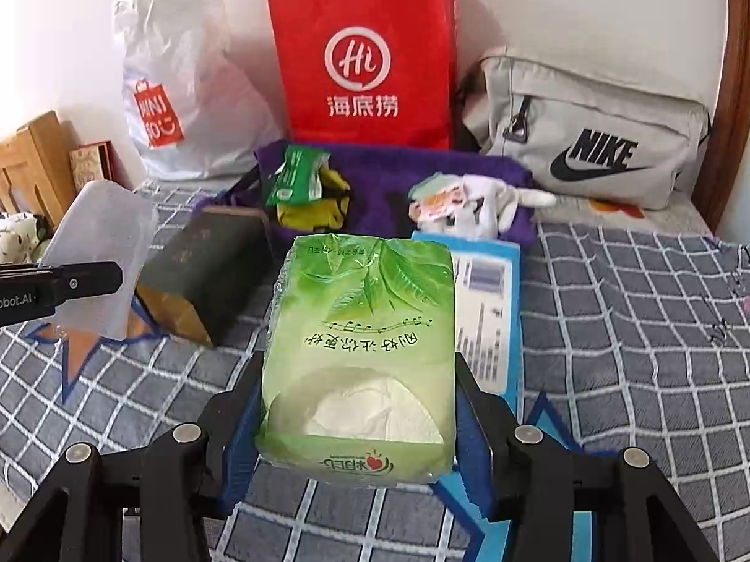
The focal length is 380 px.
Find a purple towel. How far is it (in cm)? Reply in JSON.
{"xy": [379, 175], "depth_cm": 49.2}
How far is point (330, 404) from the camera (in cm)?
9.6
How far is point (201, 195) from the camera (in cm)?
50.7
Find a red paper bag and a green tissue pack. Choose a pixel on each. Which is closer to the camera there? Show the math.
Red paper bag: pixel (366, 44), depth ≈ 41.8 cm
Green tissue pack: pixel (358, 390), depth ≈ 9.8 cm
Compare the depths: 9.8 < 41.8
Answer: green tissue pack
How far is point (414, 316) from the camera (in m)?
0.11
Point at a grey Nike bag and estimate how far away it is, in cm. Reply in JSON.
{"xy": [589, 136], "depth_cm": 38.9}
